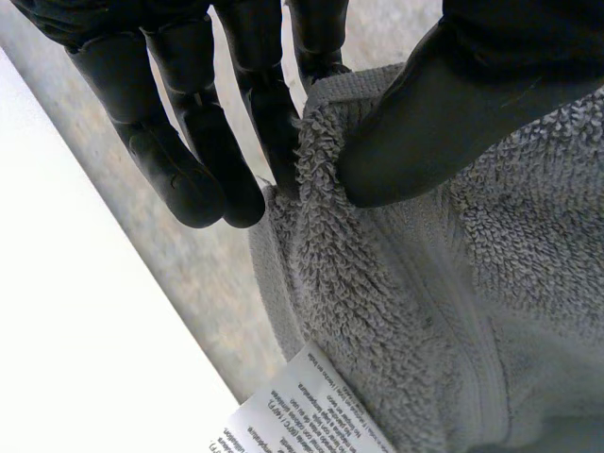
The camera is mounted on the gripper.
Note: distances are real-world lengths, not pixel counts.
Question: The point at x=42, y=260 is how far from the point at x=96, y=285? Answer in a sentence.
Answer: I get 90 mm.

Question: Compared with the point at x=94, y=148, is the point at x=28, y=232 farther from the camera?
Answer: No

Question: At what distance from the camera does the point at x=96, y=285 appear? Tell me briefly.
Answer: Close to 637 mm.

Question: Find the depth of the point at x=163, y=232. Tell me briefly.
Answer: Somewhere near 726 mm.

Question: What's the camera depth reading for the point at x=42, y=260? Answer in a sentence.
Answer: It's about 596 mm away.

Question: What distance separates the point at x=125, y=189 from the point at x=28, y=232? Answer in a sentence.
Answer: That's roughly 178 mm.

Question: Tell me if the point at x=125, y=189 is beyond 1000 mm from the camera.
Answer: No

